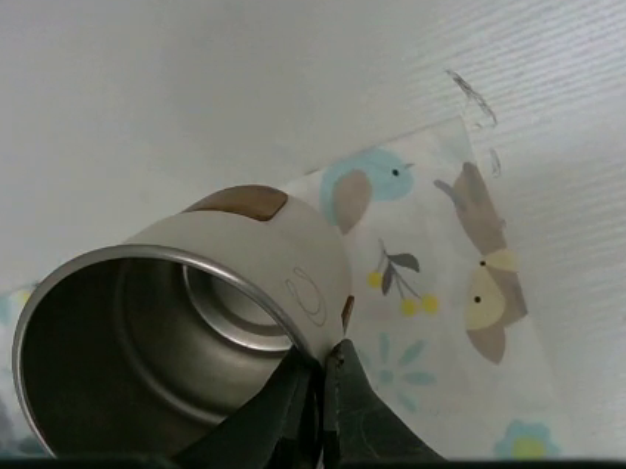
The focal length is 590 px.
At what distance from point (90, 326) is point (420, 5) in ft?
0.541

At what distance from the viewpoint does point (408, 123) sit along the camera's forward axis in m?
0.233

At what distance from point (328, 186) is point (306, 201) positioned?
1.2cm

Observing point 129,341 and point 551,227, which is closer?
point 129,341

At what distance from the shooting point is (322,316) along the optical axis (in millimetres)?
145

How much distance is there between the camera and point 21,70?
11.34 inches

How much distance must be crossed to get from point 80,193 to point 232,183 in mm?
81

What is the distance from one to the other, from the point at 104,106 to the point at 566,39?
19.9cm

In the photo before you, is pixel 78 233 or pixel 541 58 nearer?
pixel 541 58

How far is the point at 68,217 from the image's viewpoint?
0.291 metres

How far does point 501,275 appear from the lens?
0.229 metres

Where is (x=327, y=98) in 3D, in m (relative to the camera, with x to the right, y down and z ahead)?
(0.006, -0.055, 0.242)

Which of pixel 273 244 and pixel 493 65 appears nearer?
pixel 273 244

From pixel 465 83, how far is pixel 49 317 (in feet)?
0.544

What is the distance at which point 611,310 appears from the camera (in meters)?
0.218

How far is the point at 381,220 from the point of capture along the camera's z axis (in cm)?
24.2

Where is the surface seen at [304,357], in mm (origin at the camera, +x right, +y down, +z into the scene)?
(-2, 27, 126)

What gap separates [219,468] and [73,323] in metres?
0.100

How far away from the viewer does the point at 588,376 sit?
224mm

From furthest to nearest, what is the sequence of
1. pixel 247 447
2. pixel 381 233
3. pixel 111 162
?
1. pixel 111 162
2. pixel 381 233
3. pixel 247 447

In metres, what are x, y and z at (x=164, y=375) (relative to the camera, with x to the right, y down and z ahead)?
(-0.045, 0.043, 0.178)

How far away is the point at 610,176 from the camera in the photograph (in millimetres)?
212

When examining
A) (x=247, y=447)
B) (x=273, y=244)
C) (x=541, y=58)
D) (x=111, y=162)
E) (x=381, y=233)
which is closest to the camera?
(x=247, y=447)
